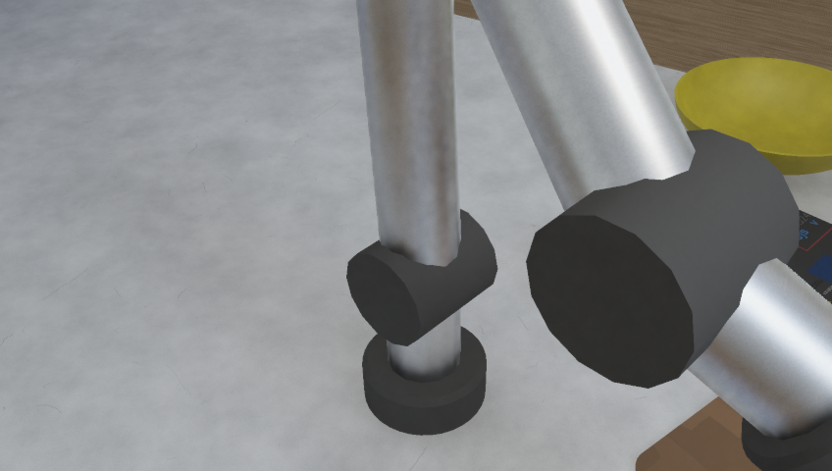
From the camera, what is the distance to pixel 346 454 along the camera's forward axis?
1.851 feet

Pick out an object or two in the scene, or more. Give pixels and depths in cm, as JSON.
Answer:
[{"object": "bowl", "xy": [763, 108], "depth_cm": 88.6}]

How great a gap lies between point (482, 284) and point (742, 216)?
0.890 ft

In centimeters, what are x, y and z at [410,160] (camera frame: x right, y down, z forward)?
(-0.3, -4.0, 46.6)

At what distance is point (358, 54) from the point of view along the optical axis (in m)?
1.026

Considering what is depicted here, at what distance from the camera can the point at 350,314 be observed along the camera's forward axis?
67.0cm

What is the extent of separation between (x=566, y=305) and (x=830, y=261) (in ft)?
1.560

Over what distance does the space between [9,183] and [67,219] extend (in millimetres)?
94

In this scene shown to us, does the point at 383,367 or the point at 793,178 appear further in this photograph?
the point at 793,178

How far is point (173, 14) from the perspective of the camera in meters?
1.131

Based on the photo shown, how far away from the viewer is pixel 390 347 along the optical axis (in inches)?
22.19

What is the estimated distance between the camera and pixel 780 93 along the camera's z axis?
34.92 inches

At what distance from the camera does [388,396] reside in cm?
56.0

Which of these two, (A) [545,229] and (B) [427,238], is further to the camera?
(B) [427,238]

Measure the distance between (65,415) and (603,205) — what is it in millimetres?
460

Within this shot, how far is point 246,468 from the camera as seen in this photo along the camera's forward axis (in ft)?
1.829

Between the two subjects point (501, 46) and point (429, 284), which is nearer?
point (501, 46)

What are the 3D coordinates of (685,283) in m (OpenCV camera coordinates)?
(0.079, 0.014, 0.255)
